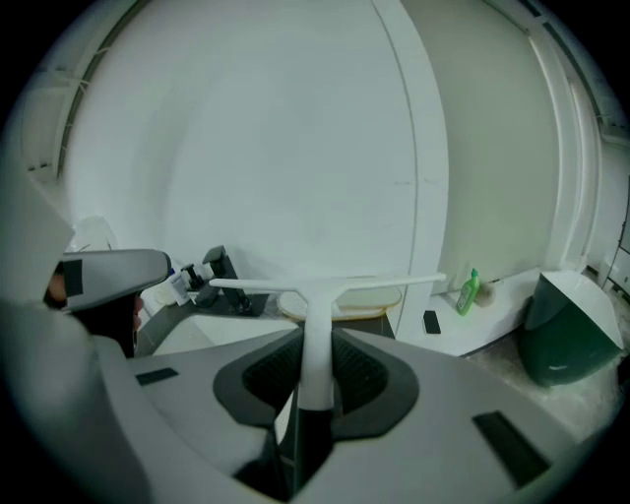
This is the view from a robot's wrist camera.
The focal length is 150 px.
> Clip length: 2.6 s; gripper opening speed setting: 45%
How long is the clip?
The clip is 2.6 s long.
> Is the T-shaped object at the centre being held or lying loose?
It is being held between the black gripper fingers.
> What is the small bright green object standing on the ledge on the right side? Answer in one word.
Bottle
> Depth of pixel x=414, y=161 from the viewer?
27.1 cm
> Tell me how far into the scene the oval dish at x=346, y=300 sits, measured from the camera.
33.7 cm
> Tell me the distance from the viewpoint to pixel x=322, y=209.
34.0 cm
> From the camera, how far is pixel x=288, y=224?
36.2 cm
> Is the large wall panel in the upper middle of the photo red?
No, it's white.
